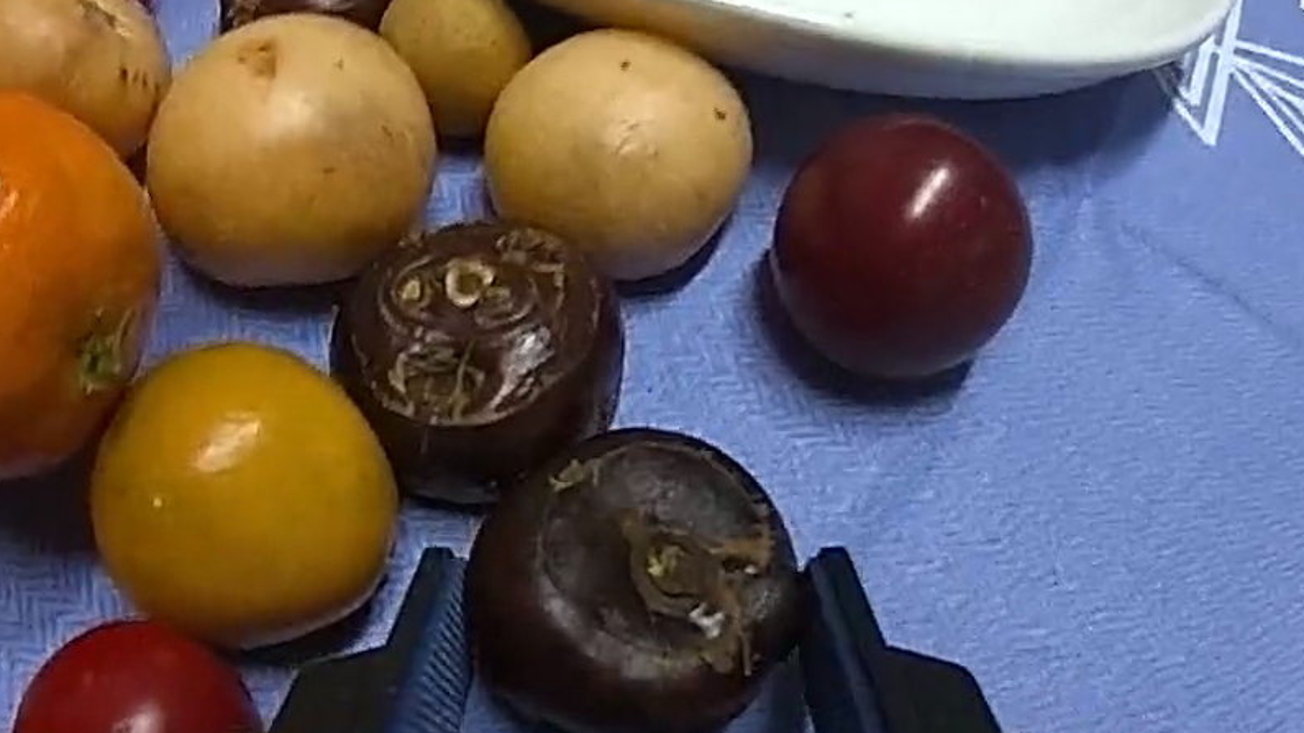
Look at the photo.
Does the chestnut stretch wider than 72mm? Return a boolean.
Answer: False
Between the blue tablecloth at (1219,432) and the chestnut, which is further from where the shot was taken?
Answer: blue tablecloth
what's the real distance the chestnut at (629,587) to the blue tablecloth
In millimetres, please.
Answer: 121
